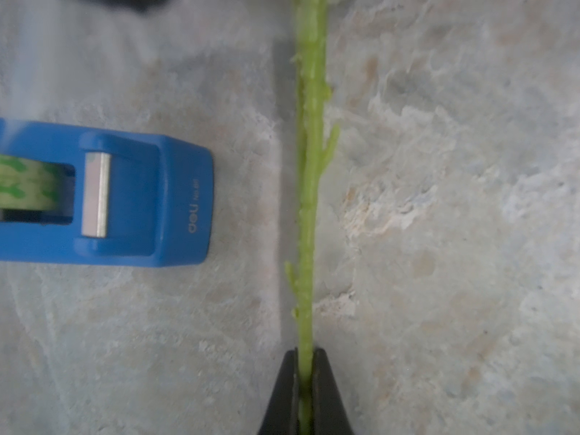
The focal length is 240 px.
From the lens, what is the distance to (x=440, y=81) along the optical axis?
82 millimetres

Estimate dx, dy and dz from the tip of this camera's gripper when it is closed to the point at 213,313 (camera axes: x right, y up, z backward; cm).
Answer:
(-4.1, 1.0, -2.0)

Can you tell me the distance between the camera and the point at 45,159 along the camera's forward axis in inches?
3.91

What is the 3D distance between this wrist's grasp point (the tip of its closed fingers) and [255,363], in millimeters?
25

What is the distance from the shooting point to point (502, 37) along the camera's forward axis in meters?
0.075

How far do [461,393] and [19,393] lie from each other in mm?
260

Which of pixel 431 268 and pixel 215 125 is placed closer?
pixel 431 268

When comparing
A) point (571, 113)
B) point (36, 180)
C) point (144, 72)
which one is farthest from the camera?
point (144, 72)

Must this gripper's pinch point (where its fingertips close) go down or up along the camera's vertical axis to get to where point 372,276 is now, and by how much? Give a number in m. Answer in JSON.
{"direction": "up", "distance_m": 0.031}

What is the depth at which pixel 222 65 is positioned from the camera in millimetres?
115

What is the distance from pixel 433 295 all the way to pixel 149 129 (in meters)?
0.148

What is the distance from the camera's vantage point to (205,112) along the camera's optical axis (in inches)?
4.65

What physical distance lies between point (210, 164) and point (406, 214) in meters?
0.085

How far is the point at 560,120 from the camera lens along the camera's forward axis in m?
0.069

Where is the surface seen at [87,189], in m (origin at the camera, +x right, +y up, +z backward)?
(-0.063, 0.008, -0.081)

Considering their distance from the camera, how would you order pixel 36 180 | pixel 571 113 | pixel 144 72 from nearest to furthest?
pixel 571 113
pixel 36 180
pixel 144 72

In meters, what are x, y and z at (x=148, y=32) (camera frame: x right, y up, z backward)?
(-0.073, 0.090, -0.132)

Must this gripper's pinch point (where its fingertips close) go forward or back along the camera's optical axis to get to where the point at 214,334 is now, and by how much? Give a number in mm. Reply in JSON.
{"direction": "forward", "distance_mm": 20}

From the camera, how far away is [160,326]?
126 mm

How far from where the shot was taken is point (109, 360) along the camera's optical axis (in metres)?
0.140

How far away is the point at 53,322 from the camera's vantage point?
15.8 centimetres

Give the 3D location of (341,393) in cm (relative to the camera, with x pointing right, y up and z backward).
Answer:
(2.0, -6.4, -9.2)

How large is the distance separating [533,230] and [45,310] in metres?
0.251

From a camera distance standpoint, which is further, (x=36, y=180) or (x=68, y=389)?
(x=68, y=389)

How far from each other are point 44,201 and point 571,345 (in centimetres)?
18.7

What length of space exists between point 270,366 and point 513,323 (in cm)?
8.9
